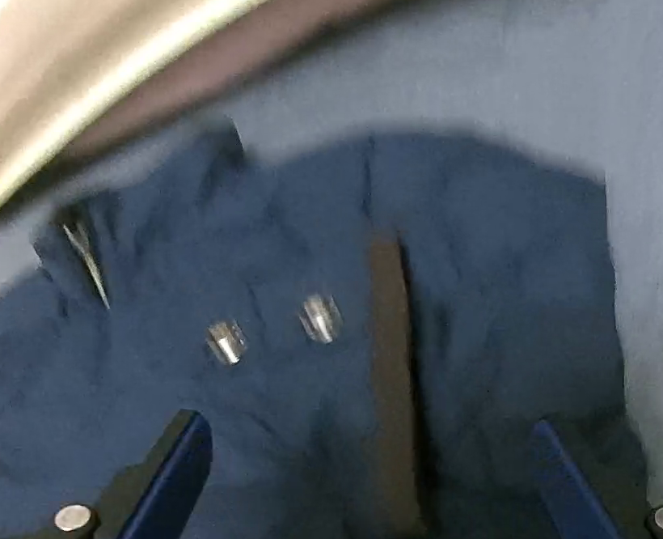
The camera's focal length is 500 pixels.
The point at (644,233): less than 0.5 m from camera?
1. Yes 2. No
1
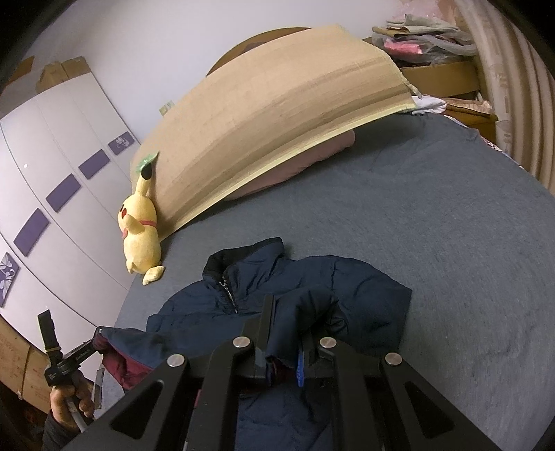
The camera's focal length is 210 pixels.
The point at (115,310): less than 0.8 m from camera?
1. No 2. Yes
1
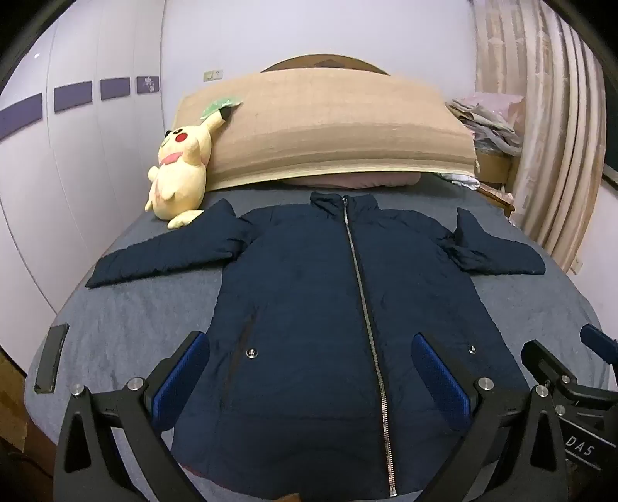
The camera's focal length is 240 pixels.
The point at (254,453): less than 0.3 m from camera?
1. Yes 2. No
1
